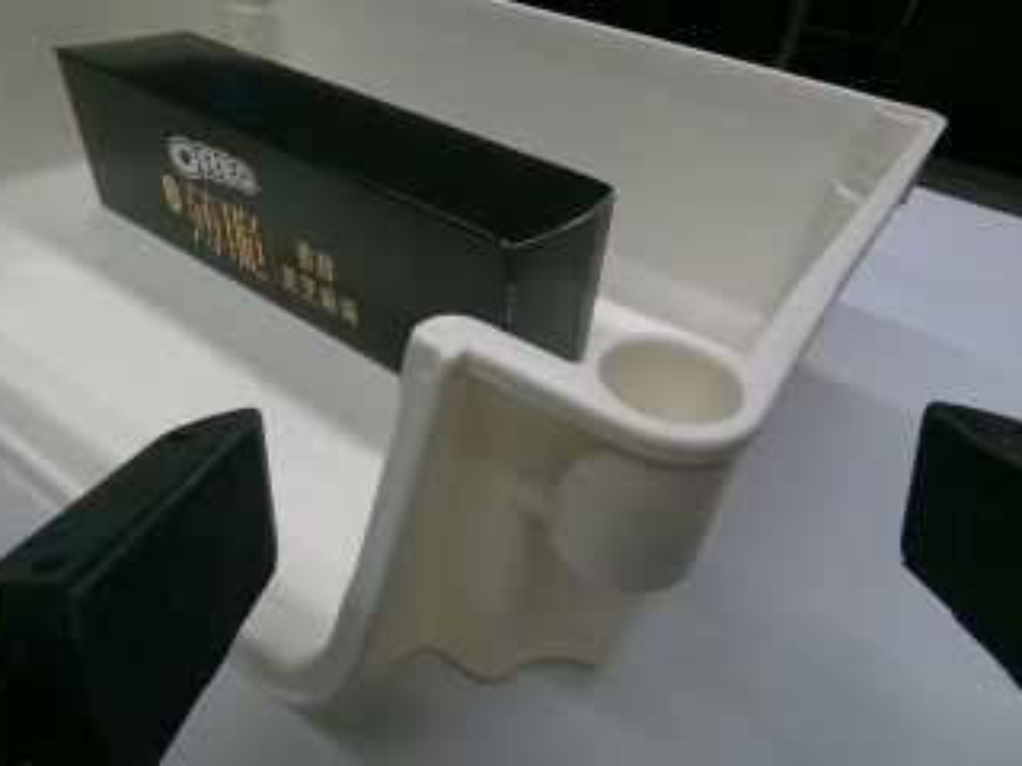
> Could you estimate how far the black box at pixel (333,205) is from the camera?
17.8 centimetres.
> What gripper opening do I need for the black box at pixel (333,205)?
6.9 centimetres.
> I'd like the distance from the camera to the cream tray at pixel (669,384).
8.2 centimetres.
